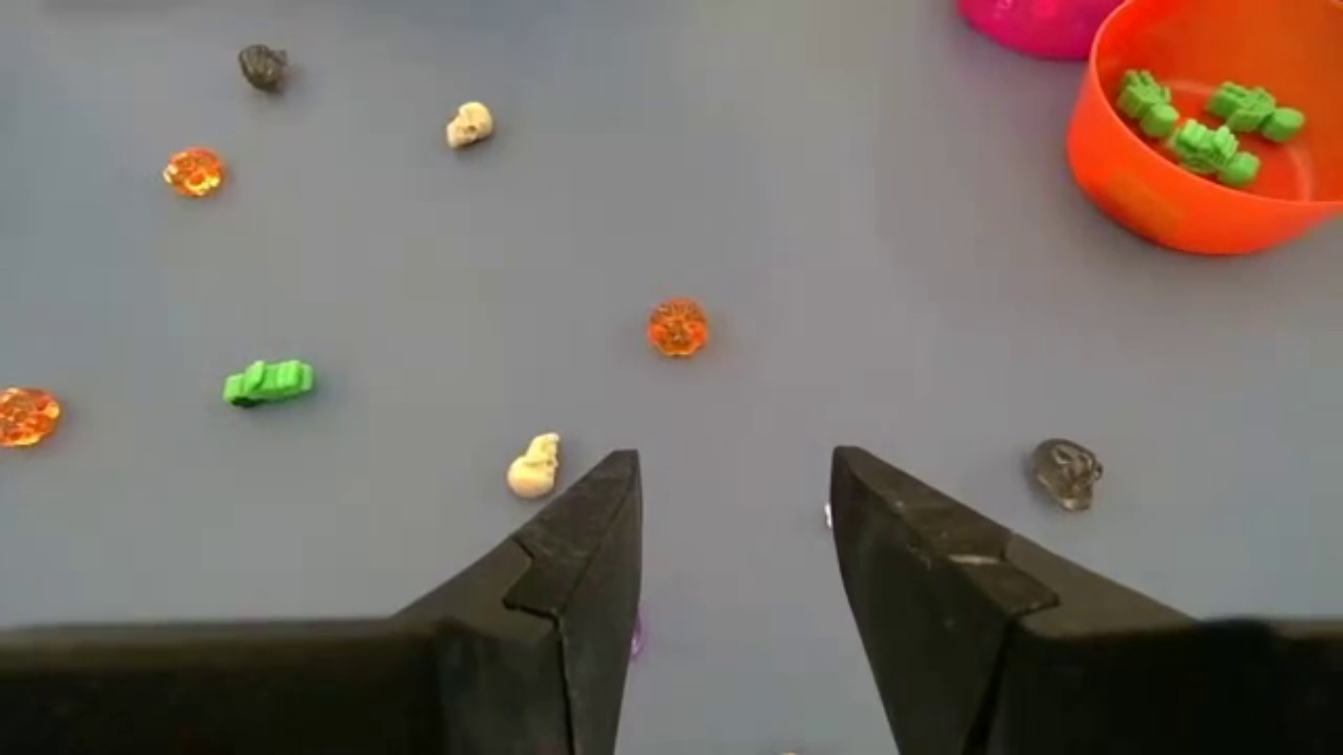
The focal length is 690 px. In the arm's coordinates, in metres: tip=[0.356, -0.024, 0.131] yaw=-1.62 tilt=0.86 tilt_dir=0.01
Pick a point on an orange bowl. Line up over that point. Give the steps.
Orange bowl: pixel (1255, 42)
Where the gripper would land: (729, 622)
Error right in the picture ≈ 0.232 m
Error up in the picture ≈ 0.225 m
Picture right, in the arm's axes = (cos(yaw), sin(yaw)) = (cos(-1.62), sin(-1.62)) = (-0.049, -0.999)
Picture up, in the arm's axes = (-sin(yaw), cos(yaw)) = (0.999, -0.049)
Move = error right × picture right + error up × picture up = 0.232 × (-0.049, -0.999) + 0.225 × (0.999, -0.049) = (0.213, -0.243) m
New position = tip + move = (0.356, -0.024) + (0.213, -0.243) = (0.569, -0.267) m
Distance to move = √(0.213² + (-0.243)²) = 0.323 m
Lined up before the move (within 0.02 m)? 0.323 ≥ 0.02, so no
